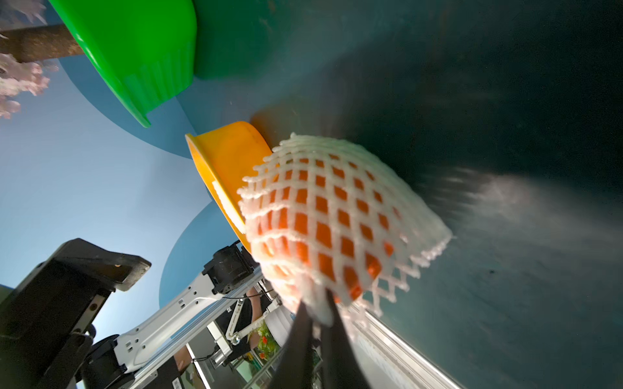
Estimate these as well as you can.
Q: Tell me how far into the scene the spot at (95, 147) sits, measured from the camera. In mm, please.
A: Close to 614 mm.
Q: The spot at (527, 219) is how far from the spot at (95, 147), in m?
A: That's roughly 0.878 m.
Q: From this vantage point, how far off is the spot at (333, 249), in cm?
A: That's 8.1 cm.
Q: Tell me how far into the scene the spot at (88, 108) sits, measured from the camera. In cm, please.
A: About 59.5 cm from the camera.
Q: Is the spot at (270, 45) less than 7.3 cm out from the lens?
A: No.
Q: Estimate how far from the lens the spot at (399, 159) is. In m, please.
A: Depth: 0.113 m.
